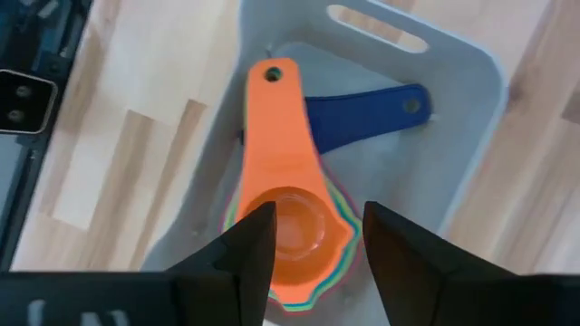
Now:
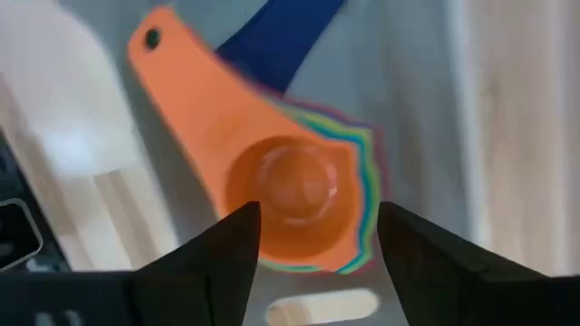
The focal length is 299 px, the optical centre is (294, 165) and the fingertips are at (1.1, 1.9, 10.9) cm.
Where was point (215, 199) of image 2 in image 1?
[239, 206]
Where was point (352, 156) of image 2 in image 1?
[347, 236]
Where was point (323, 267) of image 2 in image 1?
[278, 297]
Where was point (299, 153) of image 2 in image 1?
[311, 210]
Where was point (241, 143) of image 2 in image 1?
[283, 181]
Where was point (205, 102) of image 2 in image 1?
[279, 139]
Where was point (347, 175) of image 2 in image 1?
[335, 244]
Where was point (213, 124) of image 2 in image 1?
[274, 156]
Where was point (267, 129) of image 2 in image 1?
[308, 183]
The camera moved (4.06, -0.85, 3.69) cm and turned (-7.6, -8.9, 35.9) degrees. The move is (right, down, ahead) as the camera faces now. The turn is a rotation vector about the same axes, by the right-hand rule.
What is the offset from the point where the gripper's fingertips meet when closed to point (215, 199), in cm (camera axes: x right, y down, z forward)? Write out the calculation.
Same point in image 1: (239, 206)
Lens distortion: small
With the camera's turn undone = (239, 206) rotated by (7.6, 8.9, -35.9) degrees = (305, 178)
Disparity in x = 305 - 215 = 90 px
Pixels from centre = 305 - 294 = 11 px
Depth = (focal length * move right - pixels from centre * move ahead) / disparity = (299 * 4.06 - 11 * 3.69) / 90 = (1213.94 - 40.59) / 90 = 1173.35 / 90 = 13.0 cm
Right of the camera = (x - centre x) * depth / focal length = (215 - 294) * 13.0 / 299 = -3.4 cm
Down from the camera = (y - centre y) * depth / focal length = (199 - 165) * 13.0 / 299 = 1.5 cm
From the fingertips = (right, down, depth) - fingertips = (-3.4, 1.5, 13.0) - (1.1, 1.9, 10.9) = (-4.5, -0.4, 2.1) cm
Between the fingers? no
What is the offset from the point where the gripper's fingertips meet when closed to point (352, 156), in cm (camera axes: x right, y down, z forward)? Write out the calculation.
Same point in image 1: (347, 236)
Lens distortion: small
With the camera's turn undone = (347, 236) rotated by (7.6, 8.9, -35.9) degrees = (414, 140)
Disparity in x = 414 - 352 = 62 px
Pixels from centre = 414 - 294 = 120 px
Depth = (focal length * move right - pixels from centre * move ahead) / disparity = (299 * 4.06 - 120 * 3.69) / 62 = (1213.94 - 442.8) / 62 = 771.14 / 62 = 12.4 cm
Right of the camera = (x - centre x) * depth / focal length = (352 - 294) * 12.4 / 299 = 2.4 cm
Down from the camera = (y - centre y) * depth / focal length = (156 - 165) * 12.4 / 299 = -0.4 cm
From the fingertips = (right, down, depth) - fingertips = (2.4, -0.4, 12.4) - (1.1, 1.9, 10.9) = (1.3, -2.3, 1.5) cm
Between the fingers? no
